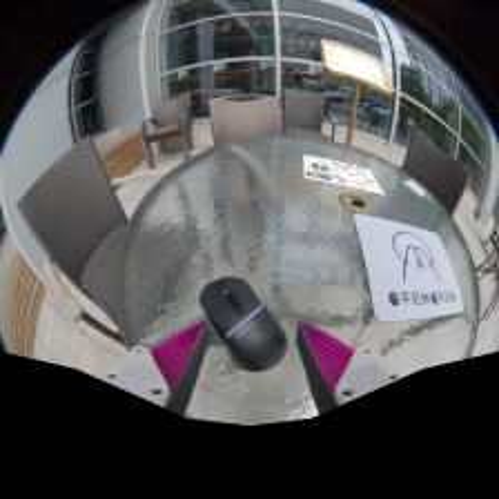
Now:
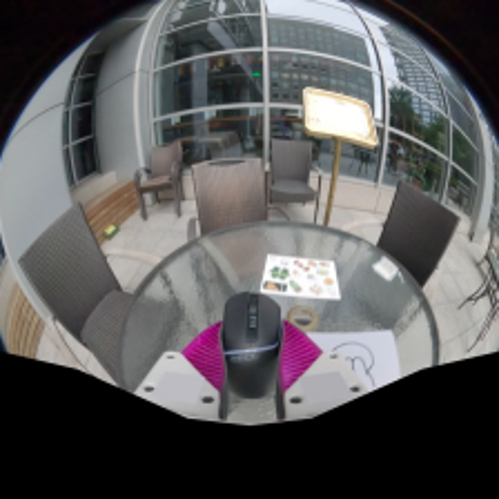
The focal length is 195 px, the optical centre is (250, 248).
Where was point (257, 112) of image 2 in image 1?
[268, 65]
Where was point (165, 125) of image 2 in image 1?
[172, 80]
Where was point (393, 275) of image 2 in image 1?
[423, 193]
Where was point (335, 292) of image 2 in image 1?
[378, 189]
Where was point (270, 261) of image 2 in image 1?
[307, 159]
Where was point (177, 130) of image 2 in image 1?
[183, 84]
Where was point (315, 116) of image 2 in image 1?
[334, 60]
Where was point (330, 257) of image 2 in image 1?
[364, 166]
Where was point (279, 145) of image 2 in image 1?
[292, 95]
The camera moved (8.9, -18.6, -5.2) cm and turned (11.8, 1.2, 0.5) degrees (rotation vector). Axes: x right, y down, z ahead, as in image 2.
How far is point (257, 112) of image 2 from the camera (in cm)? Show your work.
Match in image 1: (268, 65)
Lens distortion: too large to triangulate
Estimated depth ≈ 225.9 cm
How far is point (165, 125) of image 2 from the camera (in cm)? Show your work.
Match in image 1: (172, 80)
Lens distortion: too large to triangulate
Estimated depth ≈ 251.9 cm
